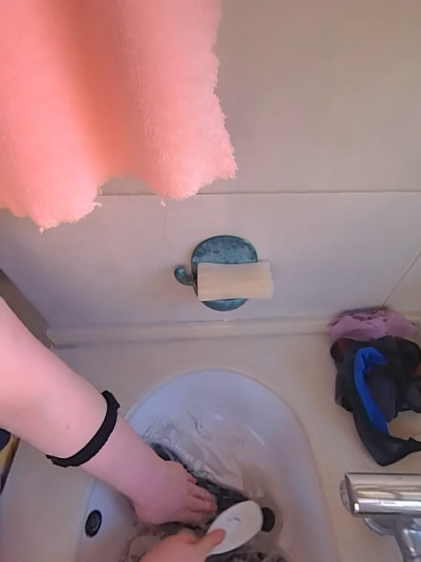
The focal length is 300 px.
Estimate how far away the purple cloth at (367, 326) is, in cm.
54.6
